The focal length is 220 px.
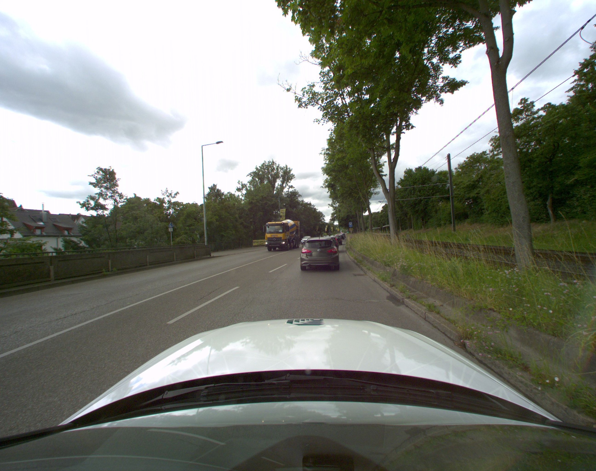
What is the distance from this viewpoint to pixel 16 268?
692 cm

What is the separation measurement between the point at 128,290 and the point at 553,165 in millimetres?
26553

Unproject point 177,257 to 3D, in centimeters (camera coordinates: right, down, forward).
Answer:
(-808, 146, 1445)

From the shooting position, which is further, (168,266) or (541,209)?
(541,209)

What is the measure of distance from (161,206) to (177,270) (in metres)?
24.3

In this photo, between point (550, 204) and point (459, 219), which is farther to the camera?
point (459, 219)

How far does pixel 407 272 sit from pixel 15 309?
933 cm

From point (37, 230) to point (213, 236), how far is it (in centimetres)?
3342

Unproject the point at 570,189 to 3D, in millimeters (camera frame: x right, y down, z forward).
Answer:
(18926, -3080, 15707)

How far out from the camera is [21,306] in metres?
5.35

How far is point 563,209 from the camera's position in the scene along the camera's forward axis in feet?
55.2

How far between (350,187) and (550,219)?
16568mm

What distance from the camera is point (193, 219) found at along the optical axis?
104ft

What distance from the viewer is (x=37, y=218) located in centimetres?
4051

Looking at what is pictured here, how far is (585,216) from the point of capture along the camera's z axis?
15258 mm

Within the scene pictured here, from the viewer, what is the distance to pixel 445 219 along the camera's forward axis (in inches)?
1419

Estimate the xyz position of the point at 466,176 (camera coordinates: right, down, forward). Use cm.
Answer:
(2409, -839, 3260)

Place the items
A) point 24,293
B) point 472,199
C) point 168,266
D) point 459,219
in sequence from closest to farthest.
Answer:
1. point 24,293
2. point 168,266
3. point 472,199
4. point 459,219

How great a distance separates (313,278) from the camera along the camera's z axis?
8.11m

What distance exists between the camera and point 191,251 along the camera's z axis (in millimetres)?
15967

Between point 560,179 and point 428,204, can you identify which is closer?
point 560,179

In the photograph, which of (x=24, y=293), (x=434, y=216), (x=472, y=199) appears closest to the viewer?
(x=24, y=293)

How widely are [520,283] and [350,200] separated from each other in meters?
35.5
